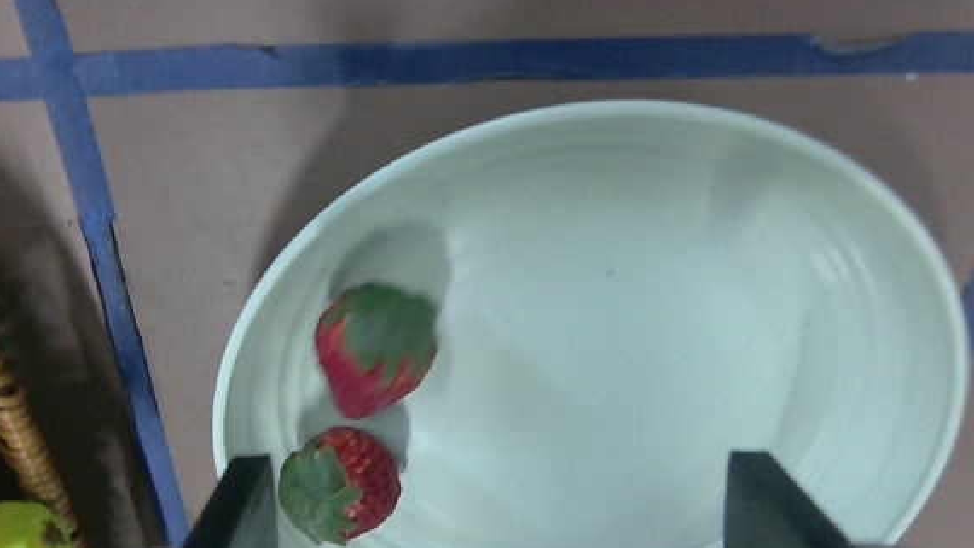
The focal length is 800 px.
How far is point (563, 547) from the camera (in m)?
0.256
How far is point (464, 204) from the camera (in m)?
0.187
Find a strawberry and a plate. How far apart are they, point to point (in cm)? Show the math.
Strawberry: at (338, 487), depth ≈ 21.3 cm
Plate: at (672, 285), depth ≈ 20.7 cm
Gap across the image ≈ 10.3 cm
Depth gap = 21.3 − 20.7 = 0.6 cm
Straight-line distance = √(gap across the image² + depth gap²) = √(10.3² + 0.6²) = 10.3 cm
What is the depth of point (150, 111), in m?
0.189
